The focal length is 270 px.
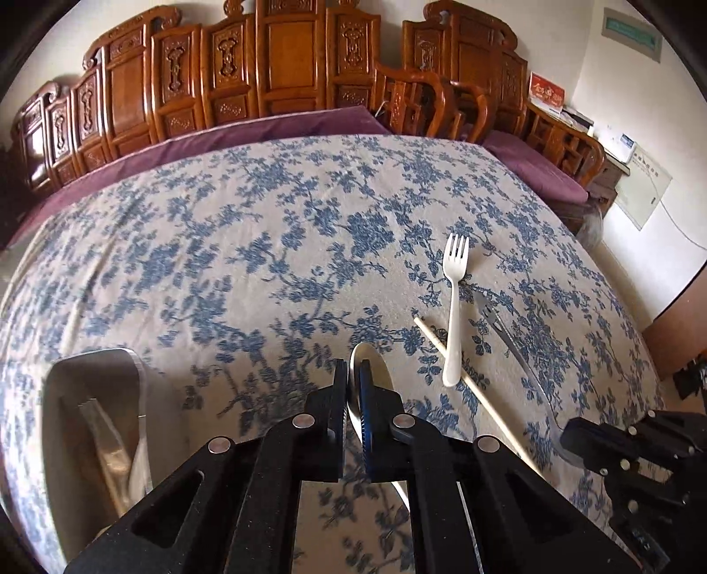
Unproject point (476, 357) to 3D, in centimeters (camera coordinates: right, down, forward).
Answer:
(10.1, 4.7, 20.4)

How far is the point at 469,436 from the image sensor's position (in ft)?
0.54

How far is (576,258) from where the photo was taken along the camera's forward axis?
300 millimetres

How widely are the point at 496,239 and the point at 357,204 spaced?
6.93 inches

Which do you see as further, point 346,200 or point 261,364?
point 346,200

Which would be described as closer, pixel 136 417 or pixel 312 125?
pixel 136 417

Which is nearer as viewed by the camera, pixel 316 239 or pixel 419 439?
pixel 419 439

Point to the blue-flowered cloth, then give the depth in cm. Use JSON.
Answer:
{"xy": [265, 247], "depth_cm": 25.7}

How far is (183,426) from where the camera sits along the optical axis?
152 millimetres

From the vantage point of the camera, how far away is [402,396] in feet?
0.60

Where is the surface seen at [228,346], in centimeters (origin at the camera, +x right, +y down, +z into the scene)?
(-9.6, 3.6, 19.3)

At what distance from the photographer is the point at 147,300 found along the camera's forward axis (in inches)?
8.29

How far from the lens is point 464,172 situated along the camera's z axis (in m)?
0.40

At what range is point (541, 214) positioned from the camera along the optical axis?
0.36m

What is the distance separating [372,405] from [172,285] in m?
0.23

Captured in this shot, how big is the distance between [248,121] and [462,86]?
2.421 feet

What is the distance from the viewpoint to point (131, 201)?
310 mm

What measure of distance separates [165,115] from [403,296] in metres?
1.19
